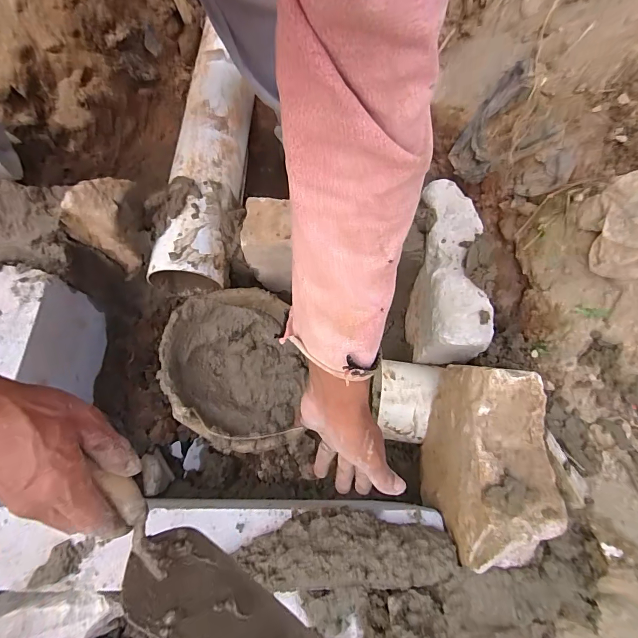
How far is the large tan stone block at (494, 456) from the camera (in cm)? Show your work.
Opposite edges: (482, 367), (482, 573)
True span ≈ 23.6 cm
Apparent span = 573 − 367 = 206 px
Focal length ≈ 370 px
Depth = focal length × true span ÷ apparent span = 370 × 23.6 ÷ 206 = 42.4 cm
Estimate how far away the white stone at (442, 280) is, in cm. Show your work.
Opposite edges: (449, 179), (449, 363)
True span ≈ 27.0 cm
Apparent span = 363 − 179 = 184 px
Depth = focal length × true span ÷ apparent span = 370 × 27.0 ÷ 184 = 54.3 cm
